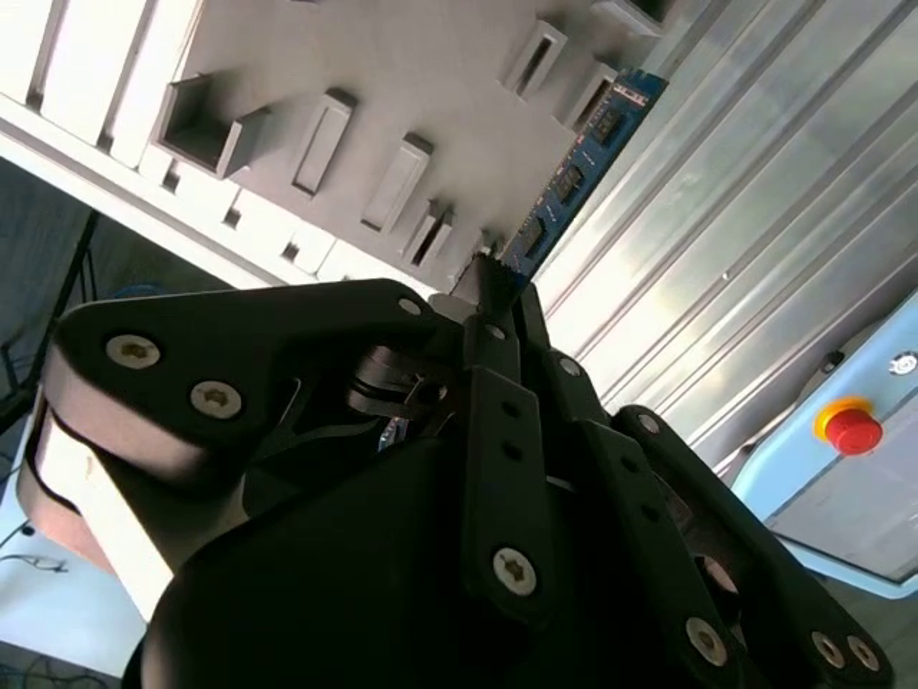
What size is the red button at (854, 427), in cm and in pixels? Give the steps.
Real size ≈ 2.8 cm
Edge pixels: (854, 409), (854, 454)
Size in the image = 454 - 409 = 45 px
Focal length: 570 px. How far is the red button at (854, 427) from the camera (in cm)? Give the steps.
Distance = focal length · real size / size in the image = 570 · 2.8 / 45 = 35.5 cm
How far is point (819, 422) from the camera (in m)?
0.364
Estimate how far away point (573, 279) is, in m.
0.363
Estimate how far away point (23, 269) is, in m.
1.275
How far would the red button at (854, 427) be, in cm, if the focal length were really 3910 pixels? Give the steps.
Distance = focal length · real size / size in the image = 3910 · 2.8 / 45 = 243.3 cm
